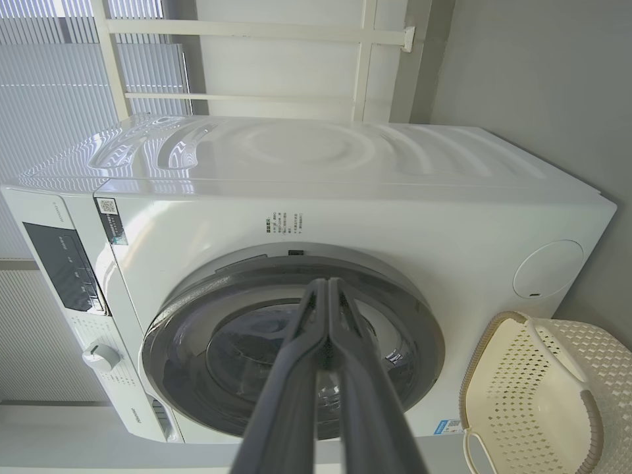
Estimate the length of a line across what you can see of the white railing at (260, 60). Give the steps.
Real size ≈ 75.6 cm
Opposite edges: (104, 60), (370, 60)
Apparent size = 370 − 104 = 266 px
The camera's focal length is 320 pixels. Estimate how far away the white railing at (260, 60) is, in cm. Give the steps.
Depth = focal length × real size ÷ apparent size = 320 × 75.6 ÷ 266 = 90.9 cm
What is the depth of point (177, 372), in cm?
46.2
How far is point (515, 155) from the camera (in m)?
0.534
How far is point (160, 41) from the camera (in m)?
0.942
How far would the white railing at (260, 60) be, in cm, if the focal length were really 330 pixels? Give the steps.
Depth = focal length × real size ÷ apparent size = 330 × 75.6 ÷ 266 = 93.8 cm
